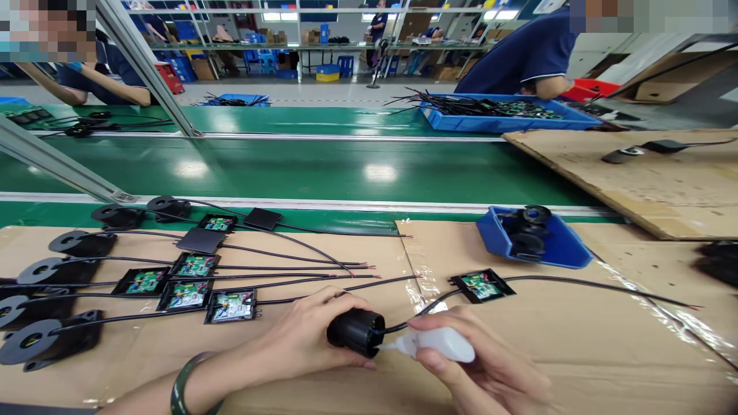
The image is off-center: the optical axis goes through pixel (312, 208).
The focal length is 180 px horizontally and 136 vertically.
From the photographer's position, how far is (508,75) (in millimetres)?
909

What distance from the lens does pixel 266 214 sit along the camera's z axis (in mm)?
403

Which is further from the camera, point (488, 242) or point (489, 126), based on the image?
point (489, 126)

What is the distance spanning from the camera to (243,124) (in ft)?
12.054

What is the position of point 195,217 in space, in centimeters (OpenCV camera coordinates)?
(-27.8, 2.8, 43.4)

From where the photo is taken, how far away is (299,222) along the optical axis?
40.1cm

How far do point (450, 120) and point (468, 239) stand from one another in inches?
26.05

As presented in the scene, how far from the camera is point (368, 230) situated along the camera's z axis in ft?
1.291

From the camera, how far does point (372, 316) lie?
20.1 cm

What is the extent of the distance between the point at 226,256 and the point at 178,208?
0.190 m

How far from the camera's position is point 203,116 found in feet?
12.316

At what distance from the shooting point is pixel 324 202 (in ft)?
1.492

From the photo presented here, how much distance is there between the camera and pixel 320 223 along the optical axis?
0.403m

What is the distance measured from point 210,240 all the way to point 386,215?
38.0 centimetres

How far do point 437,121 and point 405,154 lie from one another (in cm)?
30.2

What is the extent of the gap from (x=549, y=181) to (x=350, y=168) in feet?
1.958

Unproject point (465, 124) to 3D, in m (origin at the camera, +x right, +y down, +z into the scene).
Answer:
(0.599, -0.435, 0.713)

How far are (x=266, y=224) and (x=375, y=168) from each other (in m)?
0.401

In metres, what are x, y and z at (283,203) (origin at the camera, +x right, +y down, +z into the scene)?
(-0.069, -0.014, 0.446)
